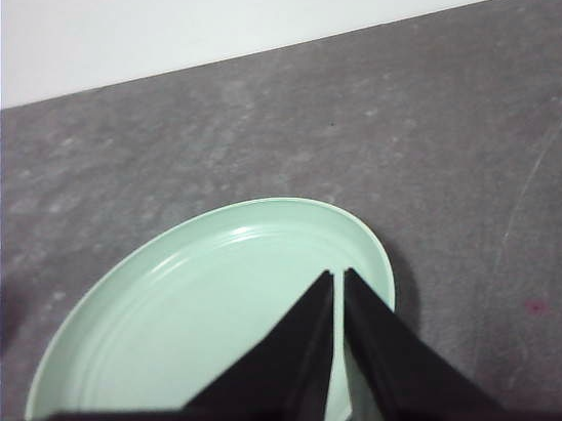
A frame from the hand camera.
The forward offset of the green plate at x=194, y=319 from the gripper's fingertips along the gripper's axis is 5.1 in.
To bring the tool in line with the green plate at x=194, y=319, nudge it left.
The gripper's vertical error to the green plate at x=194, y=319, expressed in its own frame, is 4.5 in down.
